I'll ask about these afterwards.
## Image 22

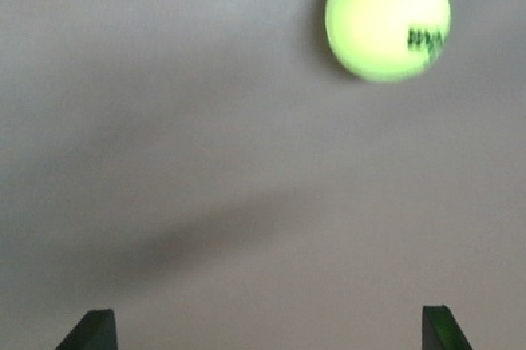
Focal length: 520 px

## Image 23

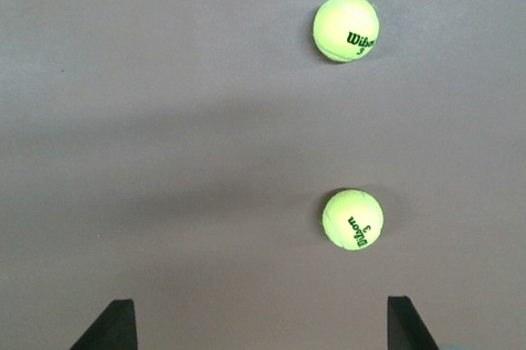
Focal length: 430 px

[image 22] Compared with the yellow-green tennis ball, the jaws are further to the left in the image.
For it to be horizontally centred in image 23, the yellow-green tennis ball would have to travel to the left.
